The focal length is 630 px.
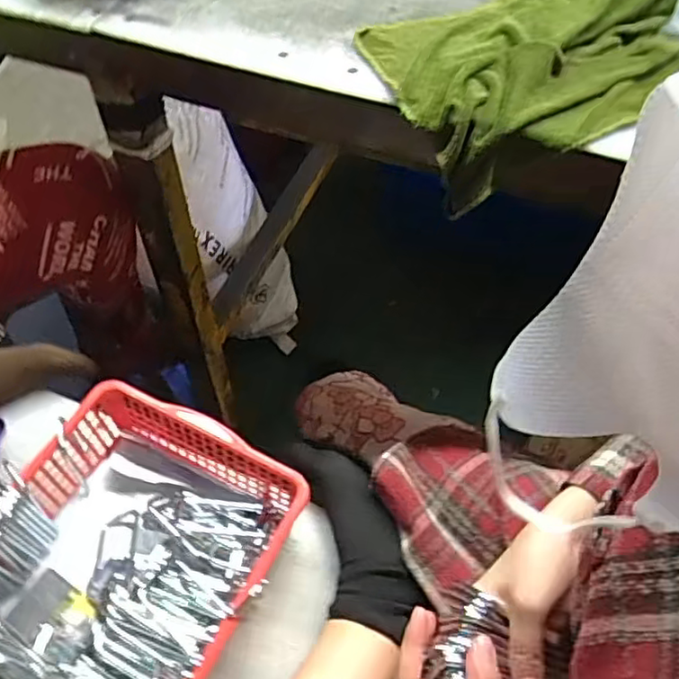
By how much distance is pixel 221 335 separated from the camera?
101.3cm

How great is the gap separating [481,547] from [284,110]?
0.433m

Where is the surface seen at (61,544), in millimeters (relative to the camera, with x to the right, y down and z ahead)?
(-296, 218, 650)

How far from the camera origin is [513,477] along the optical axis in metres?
0.577

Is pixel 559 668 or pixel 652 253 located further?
pixel 559 668

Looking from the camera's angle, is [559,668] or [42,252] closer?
[559,668]

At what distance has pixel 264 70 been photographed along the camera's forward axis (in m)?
0.543

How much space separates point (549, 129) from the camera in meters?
0.493

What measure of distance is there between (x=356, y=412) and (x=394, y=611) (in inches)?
8.94

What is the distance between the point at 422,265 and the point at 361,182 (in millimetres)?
303

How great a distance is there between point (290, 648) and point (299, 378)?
813mm

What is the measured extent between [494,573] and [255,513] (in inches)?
10.89

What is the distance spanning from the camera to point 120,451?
0.689 metres

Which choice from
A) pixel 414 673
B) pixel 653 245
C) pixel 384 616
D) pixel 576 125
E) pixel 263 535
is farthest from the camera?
pixel 263 535

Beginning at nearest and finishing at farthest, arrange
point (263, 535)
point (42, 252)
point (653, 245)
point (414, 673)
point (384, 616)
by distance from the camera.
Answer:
point (653, 245), point (414, 673), point (384, 616), point (263, 535), point (42, 252)

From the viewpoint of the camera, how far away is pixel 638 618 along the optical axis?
30.0 cm

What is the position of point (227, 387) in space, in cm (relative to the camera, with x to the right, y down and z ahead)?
(-20.3, 8.6, 112.5)

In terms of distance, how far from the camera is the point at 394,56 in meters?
0.543

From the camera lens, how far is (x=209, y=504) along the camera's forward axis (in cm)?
62.4

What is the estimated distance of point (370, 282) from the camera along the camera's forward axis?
1485mm

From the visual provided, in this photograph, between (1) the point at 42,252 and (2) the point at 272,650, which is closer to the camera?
(2) the point at 272,650

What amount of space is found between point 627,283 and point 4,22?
0.663m

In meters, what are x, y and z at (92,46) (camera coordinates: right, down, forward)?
(-0.233, -0.276, 0.591)
